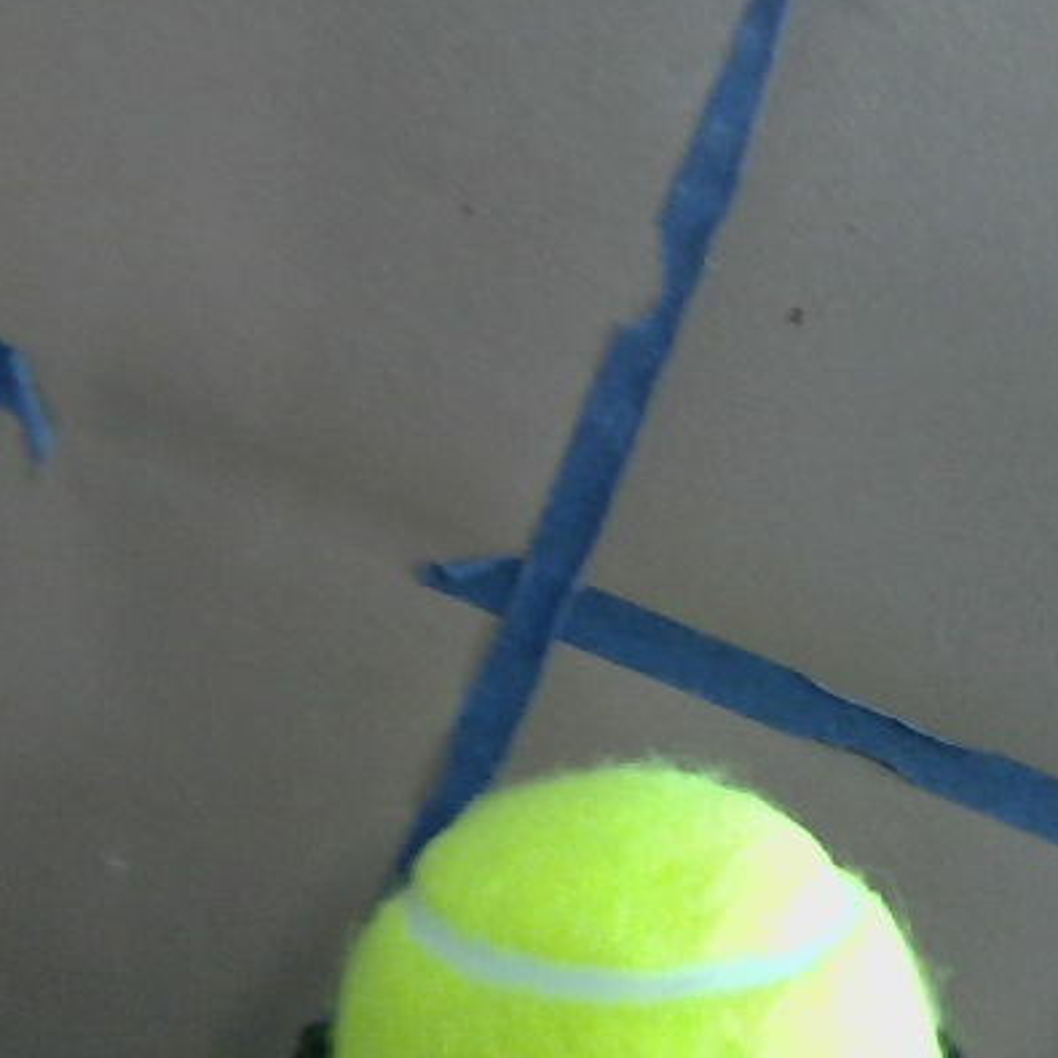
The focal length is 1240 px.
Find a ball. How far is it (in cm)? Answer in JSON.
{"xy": [628, 909], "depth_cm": 14.8}
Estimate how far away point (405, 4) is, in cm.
20.0
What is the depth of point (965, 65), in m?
0.201
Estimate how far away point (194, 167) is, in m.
0.199
